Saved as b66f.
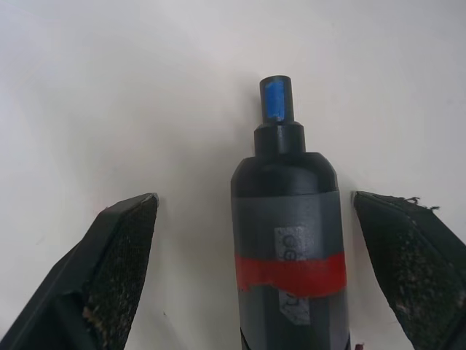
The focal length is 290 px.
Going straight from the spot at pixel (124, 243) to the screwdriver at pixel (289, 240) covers 42 millimeters.
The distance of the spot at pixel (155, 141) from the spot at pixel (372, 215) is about 79 millimeters.
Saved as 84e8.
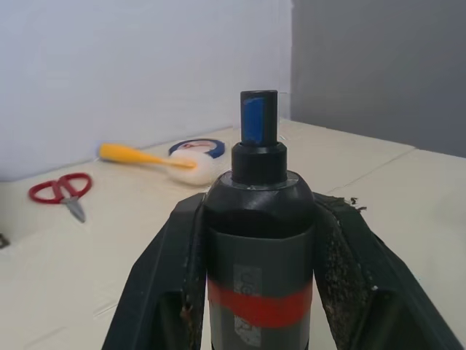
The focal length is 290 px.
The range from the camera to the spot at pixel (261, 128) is 80 millimeters.
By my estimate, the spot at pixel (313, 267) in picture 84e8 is 86 millimeters from the camera.
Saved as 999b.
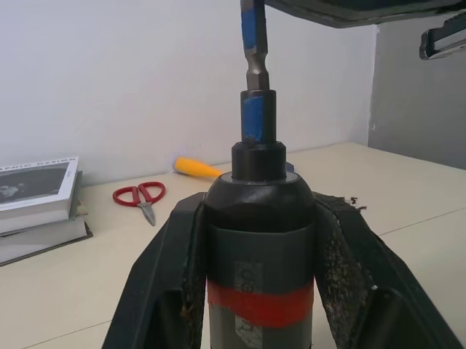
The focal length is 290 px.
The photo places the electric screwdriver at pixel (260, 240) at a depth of 78 millimeters.
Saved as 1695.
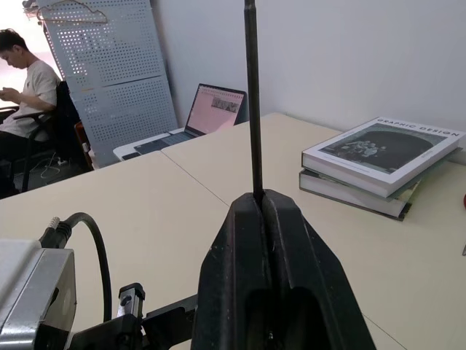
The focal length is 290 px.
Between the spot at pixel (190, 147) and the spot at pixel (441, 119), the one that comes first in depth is the spot at pixel (441, 119).
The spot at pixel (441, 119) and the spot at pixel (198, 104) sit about 870 millimeters from each other.
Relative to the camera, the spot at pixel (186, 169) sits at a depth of 632 millimeters.
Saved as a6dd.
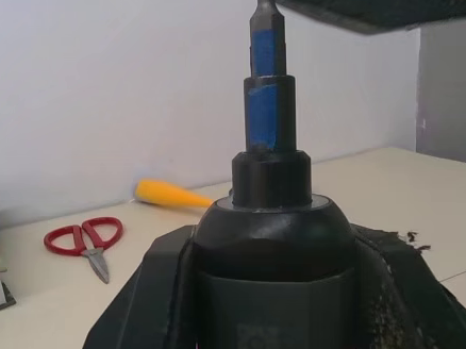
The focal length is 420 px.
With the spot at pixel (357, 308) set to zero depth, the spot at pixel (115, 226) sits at 451 millimeters.
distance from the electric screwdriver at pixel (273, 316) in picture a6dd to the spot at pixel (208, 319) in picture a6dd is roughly 15 millimeters
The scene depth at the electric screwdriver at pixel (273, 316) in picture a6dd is 76 millimeters.
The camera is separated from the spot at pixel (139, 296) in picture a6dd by 68 millimeters.
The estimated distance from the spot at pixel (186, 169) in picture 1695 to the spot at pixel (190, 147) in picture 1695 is 115 millimeters.
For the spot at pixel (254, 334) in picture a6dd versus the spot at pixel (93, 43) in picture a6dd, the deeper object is the spot at pixel (93, 43) in picture a6dd.
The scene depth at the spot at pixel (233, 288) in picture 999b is 83 millimeters.
